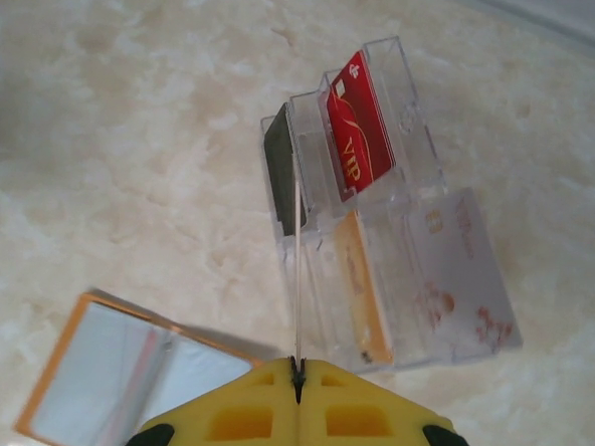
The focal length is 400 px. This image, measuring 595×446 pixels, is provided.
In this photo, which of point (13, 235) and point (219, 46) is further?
point (219, 46)

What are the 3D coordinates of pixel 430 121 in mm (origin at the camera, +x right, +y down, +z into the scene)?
(116, -89, 347)

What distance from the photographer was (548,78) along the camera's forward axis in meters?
0.36

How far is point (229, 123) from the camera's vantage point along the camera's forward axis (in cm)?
34.7

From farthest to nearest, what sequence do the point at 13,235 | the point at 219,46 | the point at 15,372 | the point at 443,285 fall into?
the point at 219,46 > the point at 13,235 > the point at 15,372 > the point at 443,285

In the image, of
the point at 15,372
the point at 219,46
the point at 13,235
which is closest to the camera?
the point at 15,372

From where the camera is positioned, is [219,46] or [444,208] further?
[219,46]

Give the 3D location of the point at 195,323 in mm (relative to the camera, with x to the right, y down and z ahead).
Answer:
(-77, 77, 298)

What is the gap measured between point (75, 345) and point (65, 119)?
198 mm

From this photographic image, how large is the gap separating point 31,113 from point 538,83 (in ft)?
1.50

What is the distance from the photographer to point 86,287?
306 millimetres

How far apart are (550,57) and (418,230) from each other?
0.26 m

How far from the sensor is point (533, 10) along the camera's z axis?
380 mm

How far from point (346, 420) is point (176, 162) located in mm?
302

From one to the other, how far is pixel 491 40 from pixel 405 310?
0.27 meters

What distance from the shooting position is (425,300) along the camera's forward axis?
22.7cm

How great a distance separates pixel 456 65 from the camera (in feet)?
1.19

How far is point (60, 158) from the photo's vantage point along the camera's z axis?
0.34 metres

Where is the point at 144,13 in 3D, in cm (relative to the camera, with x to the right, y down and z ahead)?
(-14.8, -20.2, 38.3)

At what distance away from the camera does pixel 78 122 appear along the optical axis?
349 millimetres

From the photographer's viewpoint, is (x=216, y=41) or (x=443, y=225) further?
(x=216, y=41)

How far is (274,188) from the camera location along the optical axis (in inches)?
12.46

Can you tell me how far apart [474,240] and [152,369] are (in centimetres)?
22.7
